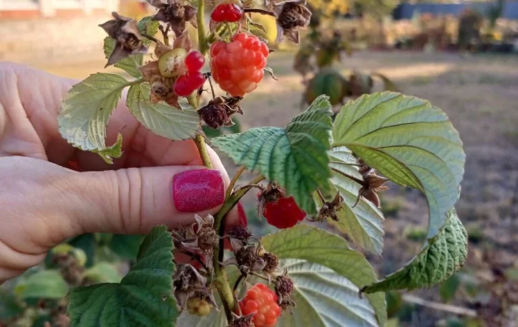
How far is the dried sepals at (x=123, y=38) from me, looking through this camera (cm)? 26.8cm
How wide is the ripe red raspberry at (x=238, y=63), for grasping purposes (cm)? 2.0cm
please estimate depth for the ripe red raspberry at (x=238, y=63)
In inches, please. 10.8in
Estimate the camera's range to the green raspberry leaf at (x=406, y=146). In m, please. 0.283m
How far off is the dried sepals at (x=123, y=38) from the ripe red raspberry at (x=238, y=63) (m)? 0.039m
